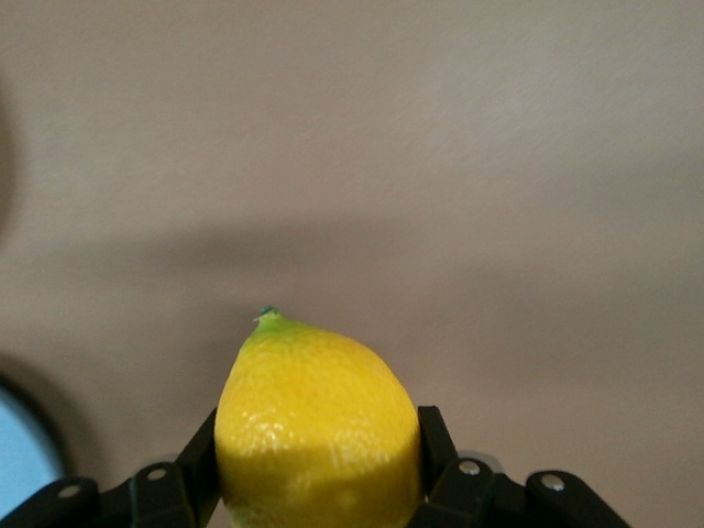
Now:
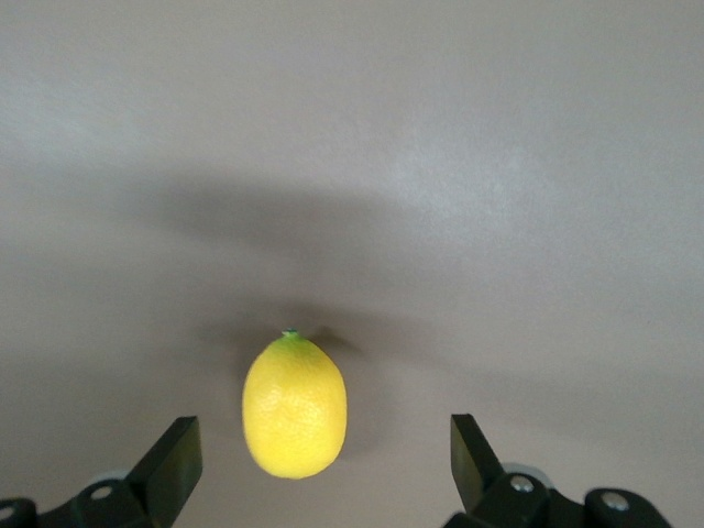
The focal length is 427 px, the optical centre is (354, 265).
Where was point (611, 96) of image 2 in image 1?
out of view
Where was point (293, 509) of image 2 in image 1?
out of view
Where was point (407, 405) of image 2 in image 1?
out of view
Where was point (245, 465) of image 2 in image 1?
out of view
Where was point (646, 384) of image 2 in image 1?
out of view
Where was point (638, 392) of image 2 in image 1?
out of view
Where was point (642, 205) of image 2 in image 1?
out of view
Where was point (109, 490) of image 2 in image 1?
on the gripper
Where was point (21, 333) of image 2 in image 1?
[484, 117]
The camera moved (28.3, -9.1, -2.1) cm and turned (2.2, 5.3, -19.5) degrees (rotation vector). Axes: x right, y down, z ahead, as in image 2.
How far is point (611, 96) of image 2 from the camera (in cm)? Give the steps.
Match in image 1: out of view, so can't triangulate
Depth by eye ≈ 24.0 cm
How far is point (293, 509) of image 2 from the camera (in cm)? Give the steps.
Match in image 1: out of view, so can't triangulate
Depth by eye ≈ 28.5 cm
